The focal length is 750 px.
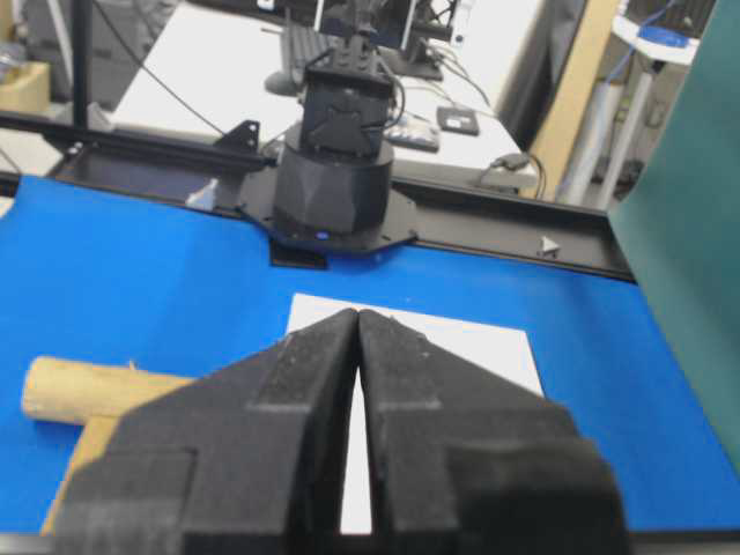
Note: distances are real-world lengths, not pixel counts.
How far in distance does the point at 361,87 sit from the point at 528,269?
274 millimetres

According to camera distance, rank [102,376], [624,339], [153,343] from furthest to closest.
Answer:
[624,339], [153,343], [102,376]

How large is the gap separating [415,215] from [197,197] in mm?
238

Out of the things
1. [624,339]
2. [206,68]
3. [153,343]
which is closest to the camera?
[153,343]

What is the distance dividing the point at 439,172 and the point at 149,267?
0.497 m

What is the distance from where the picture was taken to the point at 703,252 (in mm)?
653

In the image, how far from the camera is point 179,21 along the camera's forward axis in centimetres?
144.8

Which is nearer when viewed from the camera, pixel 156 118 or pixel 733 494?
pixel 733 494

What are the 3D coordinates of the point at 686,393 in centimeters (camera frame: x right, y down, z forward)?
(27.7, 9.1, 64.8)

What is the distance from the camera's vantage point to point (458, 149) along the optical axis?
109.9 cm

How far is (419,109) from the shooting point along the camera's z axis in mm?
1222

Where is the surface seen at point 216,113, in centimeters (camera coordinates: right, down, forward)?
(-20.8, -24.4, 105.3)

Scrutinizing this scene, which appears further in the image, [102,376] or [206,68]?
[206,68]

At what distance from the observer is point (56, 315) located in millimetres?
596

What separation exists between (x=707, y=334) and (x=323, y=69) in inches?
15.57

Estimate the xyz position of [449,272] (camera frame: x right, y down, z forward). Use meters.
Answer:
(0.085, -0.016, 0.762)

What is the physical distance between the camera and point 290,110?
1114 mm

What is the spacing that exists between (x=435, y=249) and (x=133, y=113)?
1.555 ft

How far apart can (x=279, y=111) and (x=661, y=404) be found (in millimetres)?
704

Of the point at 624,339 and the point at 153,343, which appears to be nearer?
the point at 153,343

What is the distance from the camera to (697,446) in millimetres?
588

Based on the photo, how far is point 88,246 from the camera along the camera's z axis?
0.690 metres

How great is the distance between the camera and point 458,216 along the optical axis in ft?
2.905
